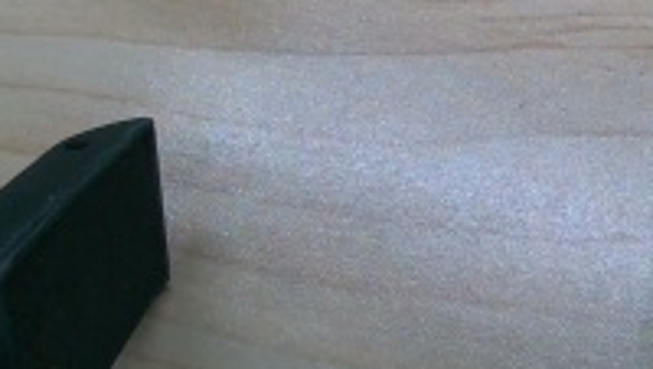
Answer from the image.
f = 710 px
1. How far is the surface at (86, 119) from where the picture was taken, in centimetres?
9.0 cm
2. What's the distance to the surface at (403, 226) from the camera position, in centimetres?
8.3 cm
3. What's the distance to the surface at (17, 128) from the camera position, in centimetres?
9.0 cm
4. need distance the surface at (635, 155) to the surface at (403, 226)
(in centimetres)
3.0 cm
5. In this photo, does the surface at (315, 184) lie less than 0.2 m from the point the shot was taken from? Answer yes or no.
Yes
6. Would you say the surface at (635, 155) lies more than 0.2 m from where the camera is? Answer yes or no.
No
